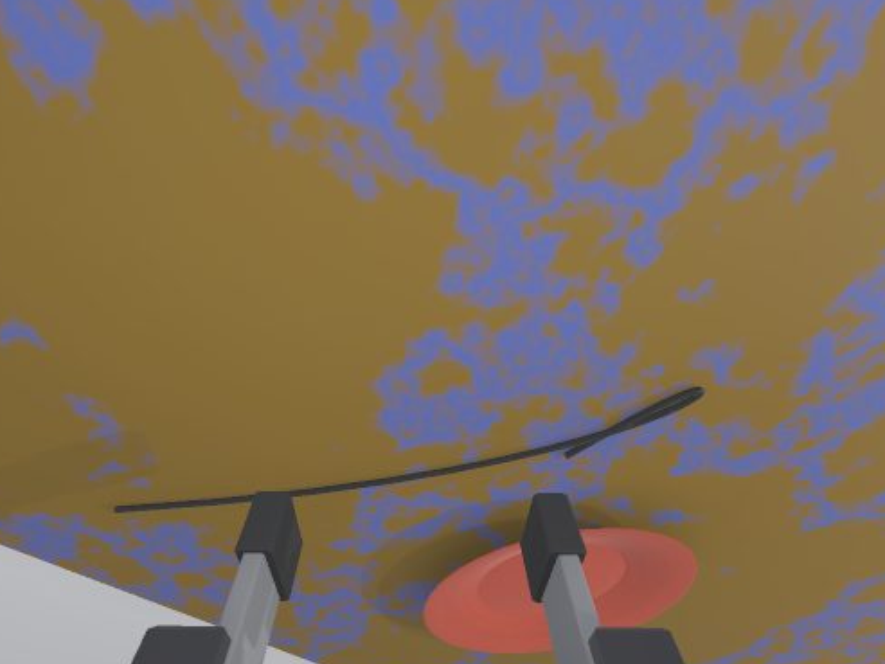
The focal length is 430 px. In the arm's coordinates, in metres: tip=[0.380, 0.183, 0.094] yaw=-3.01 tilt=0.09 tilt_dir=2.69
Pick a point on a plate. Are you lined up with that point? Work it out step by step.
Plate: pixel (515, 623)
Going straight down, the gripper lands at: (400, 357)
Offset right in the image ≈ 0.092 m
Offset up in the image ≈ -0.271 m
Image right, in the arm's axes = (cos(yaw), sin(yaw)) = (cos(-3.01), sin(-3.01)) = (-0.991, -0.131)
Image up, in the arm's axes = (-sin(yaw), cos(yaw)) = (0.131, -0.991)
Move = offset right · image right + offset up · image up = 0.092 · (-0.991, -0.131) + (-0.271) · (0.131, -0.991) = (-0.127, 0.257) m
Target = tip + move = (0.380, 0.183) + (-0.127, 0.257) = (0.253, 0.440) m
Length of the move = √((-0.127)² + 0.257²) = 0.287 m
Lined up (within 0.02 m)? 0.287 ≥ 0.02, so no
